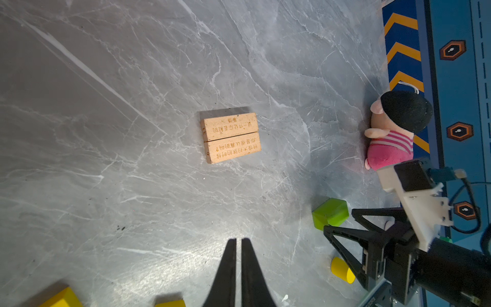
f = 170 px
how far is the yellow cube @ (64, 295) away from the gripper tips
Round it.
16 cm

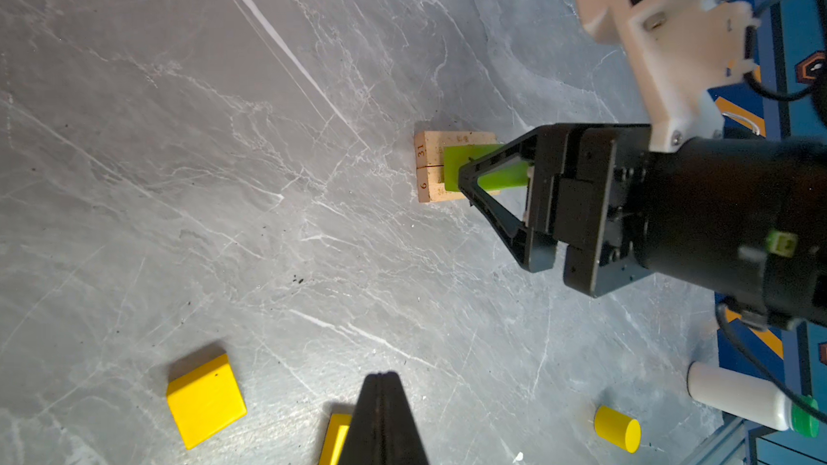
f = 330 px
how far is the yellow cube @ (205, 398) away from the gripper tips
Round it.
12 cm

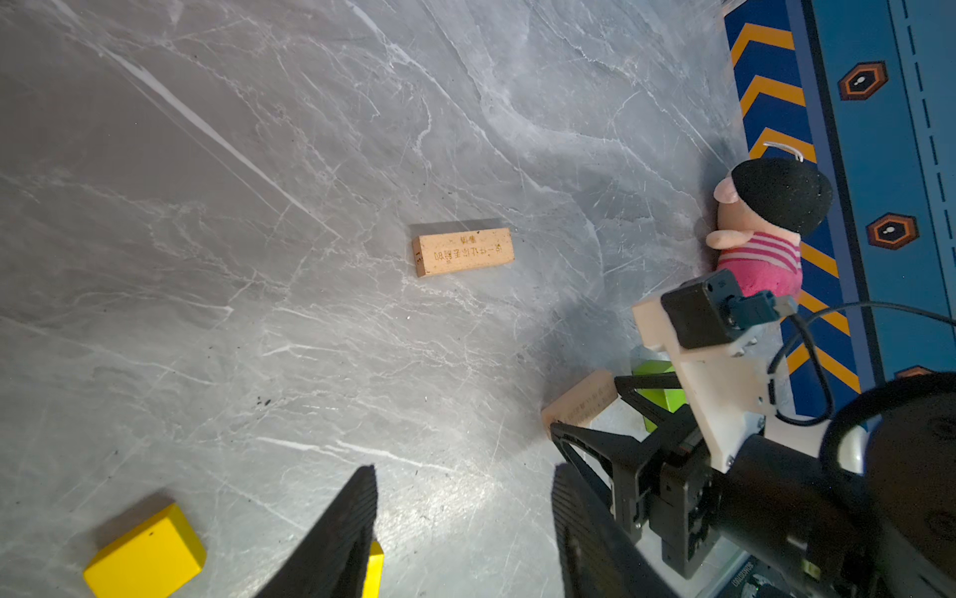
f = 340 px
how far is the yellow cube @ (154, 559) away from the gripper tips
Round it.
16 cm

